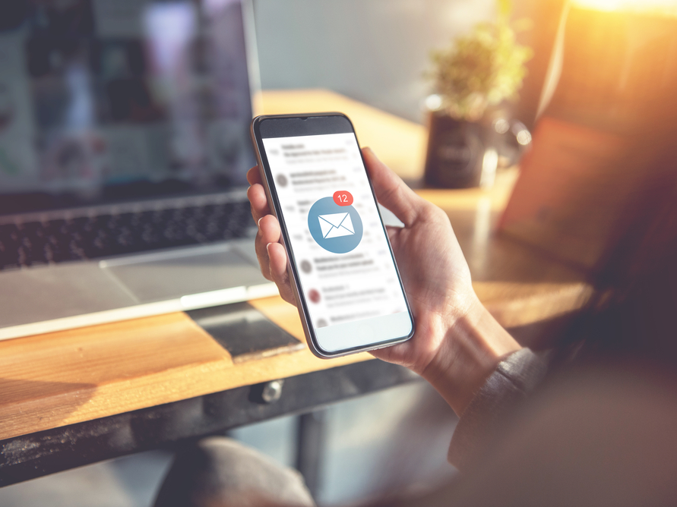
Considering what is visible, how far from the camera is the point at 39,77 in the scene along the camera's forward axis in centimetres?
53

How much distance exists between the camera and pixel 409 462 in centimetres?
30

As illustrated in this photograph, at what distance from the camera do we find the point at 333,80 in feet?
4.85

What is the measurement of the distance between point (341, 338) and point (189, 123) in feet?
1.23

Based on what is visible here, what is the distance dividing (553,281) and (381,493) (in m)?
0.27

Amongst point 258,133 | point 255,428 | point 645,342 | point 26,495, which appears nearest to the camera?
point 645,342

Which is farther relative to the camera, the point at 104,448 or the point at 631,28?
the point at 631,28

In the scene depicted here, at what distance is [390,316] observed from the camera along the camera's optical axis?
359 mm

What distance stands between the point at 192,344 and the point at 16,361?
0.35 feet

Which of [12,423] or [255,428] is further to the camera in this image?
[255,428]

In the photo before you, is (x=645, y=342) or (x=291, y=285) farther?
(x=291, y=285)

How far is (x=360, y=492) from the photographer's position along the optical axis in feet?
3.45

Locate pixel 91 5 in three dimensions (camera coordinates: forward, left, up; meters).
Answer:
(0.54, 0.26, 0.26)

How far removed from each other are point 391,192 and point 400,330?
0.37 feet

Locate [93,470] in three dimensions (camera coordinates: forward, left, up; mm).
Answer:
(837, 400, -354)

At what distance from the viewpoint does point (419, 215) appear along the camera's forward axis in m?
0.42

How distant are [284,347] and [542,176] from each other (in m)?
0.35

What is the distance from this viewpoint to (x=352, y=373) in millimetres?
397

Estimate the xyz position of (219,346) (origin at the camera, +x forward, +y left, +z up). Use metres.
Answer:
(0.35, 0.08, -0.06)

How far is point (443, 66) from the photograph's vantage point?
0.66 metres

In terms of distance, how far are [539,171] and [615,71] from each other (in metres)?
0.12

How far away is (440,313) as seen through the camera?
40 centimetres

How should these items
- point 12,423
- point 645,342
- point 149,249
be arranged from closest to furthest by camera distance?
1. point 645,342
2. point 12,423
3. point 149,249
